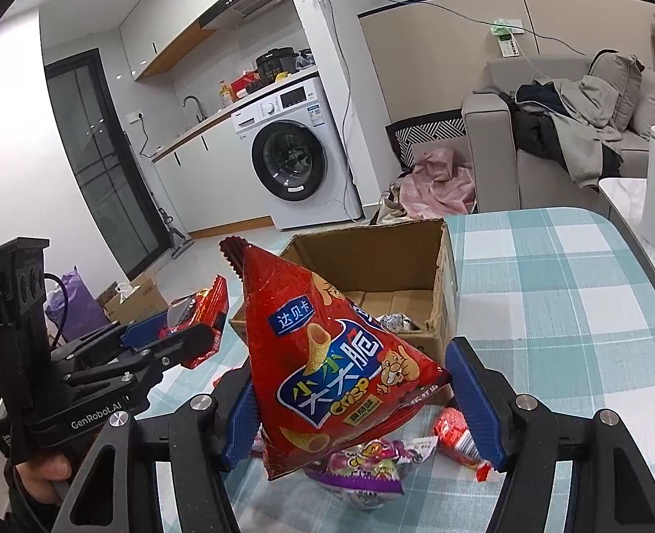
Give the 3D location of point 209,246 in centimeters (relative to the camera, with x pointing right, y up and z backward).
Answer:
(-105.9, 17.7, -257.9)

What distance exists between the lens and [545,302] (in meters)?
0.30

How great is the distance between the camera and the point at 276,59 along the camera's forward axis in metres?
1.72

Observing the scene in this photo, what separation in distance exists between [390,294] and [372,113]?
163.0cm

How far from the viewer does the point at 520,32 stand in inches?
45.40

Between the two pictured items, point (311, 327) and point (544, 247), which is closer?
point (311, 327)

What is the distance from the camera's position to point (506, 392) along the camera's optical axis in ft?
0.23

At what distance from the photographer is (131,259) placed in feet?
8.04

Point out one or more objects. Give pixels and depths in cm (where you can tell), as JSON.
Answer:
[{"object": "purple sweet bag", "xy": [374, 467], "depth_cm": 17.4}, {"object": "little crumpled wrapper", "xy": [399, 323]}, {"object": "red triangular crisp bag", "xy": [329, 360], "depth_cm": 9.0}, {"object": "red candy packet", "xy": [456, 435], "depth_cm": 20.1}]

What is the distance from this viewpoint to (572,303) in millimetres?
279

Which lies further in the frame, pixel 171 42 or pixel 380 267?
pixel 171 42

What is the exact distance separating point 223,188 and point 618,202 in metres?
2.45

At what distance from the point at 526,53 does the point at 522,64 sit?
0.13 meters

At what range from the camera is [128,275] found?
95.26 inches

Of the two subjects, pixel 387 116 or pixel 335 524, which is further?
pixel 387 116

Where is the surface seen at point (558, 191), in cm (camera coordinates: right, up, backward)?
(98.3, 33.0, -100.5)

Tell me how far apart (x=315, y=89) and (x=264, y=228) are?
1.21 metres

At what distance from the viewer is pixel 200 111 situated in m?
2.51
